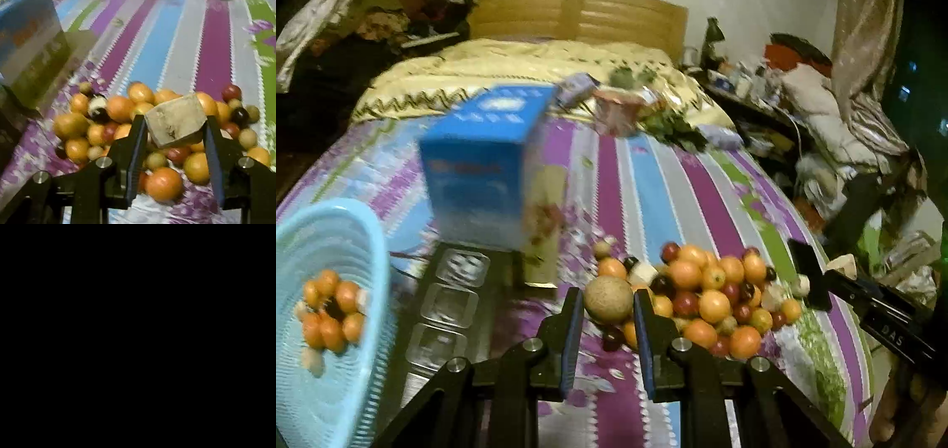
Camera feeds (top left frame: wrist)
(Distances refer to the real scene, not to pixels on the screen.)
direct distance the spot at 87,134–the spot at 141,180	10.2 cm
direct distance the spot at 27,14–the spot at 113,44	20.9 cm
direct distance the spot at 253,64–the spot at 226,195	31.9 cm
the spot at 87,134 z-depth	29.5 cm
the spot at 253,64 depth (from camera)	31.8 cm
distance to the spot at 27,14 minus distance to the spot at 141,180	4.8 cm
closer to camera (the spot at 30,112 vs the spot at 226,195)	The spot at 226,195
